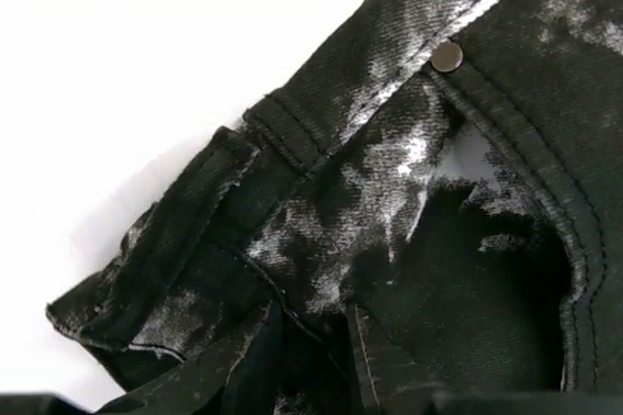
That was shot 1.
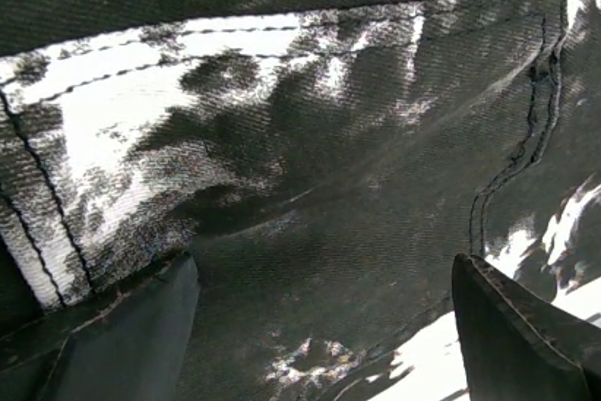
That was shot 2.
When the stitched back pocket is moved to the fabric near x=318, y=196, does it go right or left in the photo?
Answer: right
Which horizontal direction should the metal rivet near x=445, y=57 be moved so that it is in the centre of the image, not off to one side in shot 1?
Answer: left
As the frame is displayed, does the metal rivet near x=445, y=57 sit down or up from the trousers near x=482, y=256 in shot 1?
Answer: up
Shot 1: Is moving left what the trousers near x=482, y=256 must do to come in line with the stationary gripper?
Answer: yes
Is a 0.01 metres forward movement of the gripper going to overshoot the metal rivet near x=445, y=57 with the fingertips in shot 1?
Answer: no
